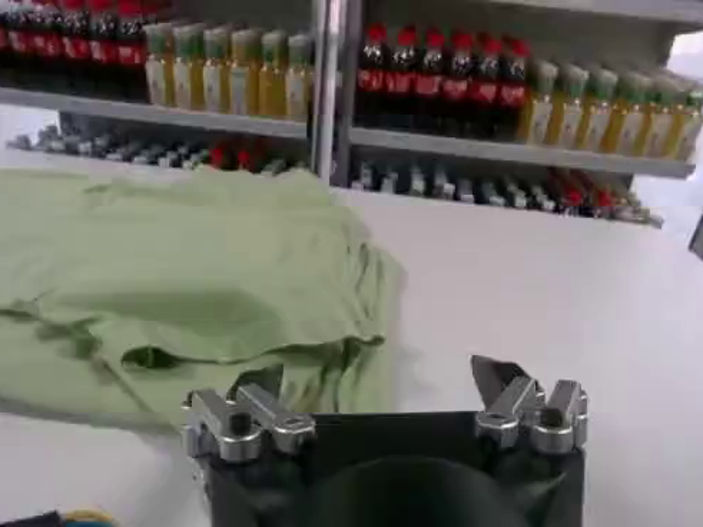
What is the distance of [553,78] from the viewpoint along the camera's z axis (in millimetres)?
1136

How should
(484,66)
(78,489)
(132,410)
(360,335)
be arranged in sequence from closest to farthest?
(78,489), (132,410), (360,335), (484,66)

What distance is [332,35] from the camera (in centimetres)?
104.7

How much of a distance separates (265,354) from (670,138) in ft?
4.184

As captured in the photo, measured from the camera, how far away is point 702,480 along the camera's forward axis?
22.0 centimetres

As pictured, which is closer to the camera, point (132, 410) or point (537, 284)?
point (132, 410)

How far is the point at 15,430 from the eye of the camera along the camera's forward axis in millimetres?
218

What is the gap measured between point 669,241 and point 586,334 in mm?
273

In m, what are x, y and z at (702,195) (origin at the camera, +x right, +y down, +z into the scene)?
(1.266, -0.245, 1.654)

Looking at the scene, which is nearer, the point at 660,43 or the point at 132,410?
the point at 132,410

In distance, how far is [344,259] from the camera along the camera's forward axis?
0.380 m

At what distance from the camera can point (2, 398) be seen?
235 millimetres

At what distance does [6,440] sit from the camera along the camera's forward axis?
0.213 meters

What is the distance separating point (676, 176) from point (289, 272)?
4.054 feet

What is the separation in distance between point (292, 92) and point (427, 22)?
0.480m

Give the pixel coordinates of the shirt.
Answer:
[122,274]

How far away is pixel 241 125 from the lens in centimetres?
123.8

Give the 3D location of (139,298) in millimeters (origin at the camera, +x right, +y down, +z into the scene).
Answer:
(-131, 22, 297)
